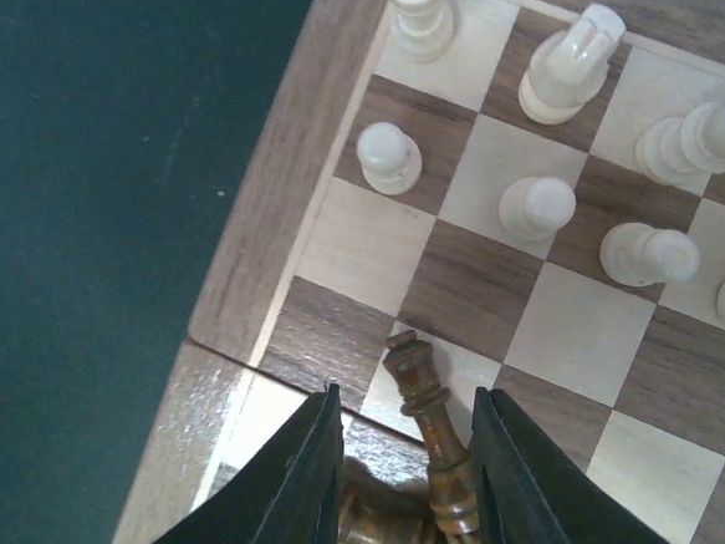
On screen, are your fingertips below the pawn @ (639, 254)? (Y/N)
Y
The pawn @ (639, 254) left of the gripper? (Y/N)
N
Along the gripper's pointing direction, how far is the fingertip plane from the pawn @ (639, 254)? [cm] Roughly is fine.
2cm
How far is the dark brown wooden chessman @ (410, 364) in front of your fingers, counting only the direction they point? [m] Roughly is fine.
0.03m
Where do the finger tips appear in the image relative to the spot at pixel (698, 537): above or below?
above
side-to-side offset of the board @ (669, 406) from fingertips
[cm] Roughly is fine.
right: 7cm
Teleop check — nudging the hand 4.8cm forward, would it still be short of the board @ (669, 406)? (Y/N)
N
